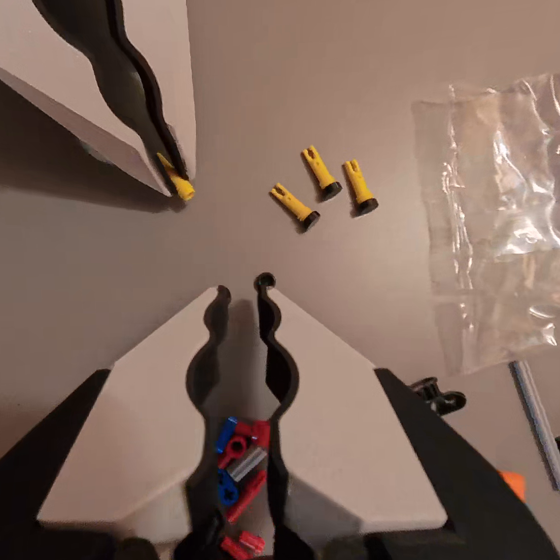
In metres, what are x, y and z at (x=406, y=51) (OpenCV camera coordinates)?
(0.049, -0.090, 0.185)

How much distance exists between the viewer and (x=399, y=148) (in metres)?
0.180

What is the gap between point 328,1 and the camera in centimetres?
18.4

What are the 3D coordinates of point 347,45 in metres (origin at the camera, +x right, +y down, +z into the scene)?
(0.025, -0.093, 0.183)

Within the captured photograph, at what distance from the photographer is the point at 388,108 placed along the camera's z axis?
181 mm

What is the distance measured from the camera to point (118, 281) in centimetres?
16.2

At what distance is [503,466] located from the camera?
16.7cm

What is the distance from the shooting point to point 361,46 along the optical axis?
18.3 centimetres

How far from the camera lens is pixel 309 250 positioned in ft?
0.562

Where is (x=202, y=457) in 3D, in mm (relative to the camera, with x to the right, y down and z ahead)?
(-14, 32, 69)

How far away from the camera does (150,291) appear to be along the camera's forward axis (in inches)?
6.41

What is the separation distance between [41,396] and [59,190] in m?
0.084

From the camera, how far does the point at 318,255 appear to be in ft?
0.562
